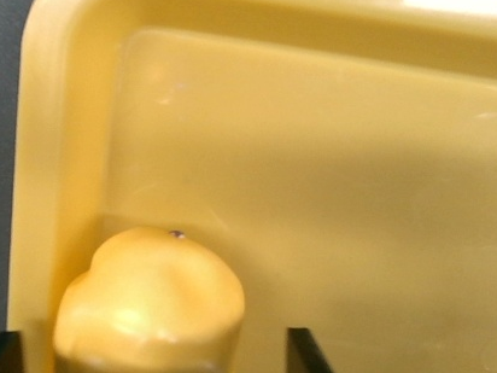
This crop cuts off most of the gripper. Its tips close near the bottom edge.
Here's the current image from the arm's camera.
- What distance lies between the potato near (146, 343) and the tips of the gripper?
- Around 33 mm to the potato near (146, 343).
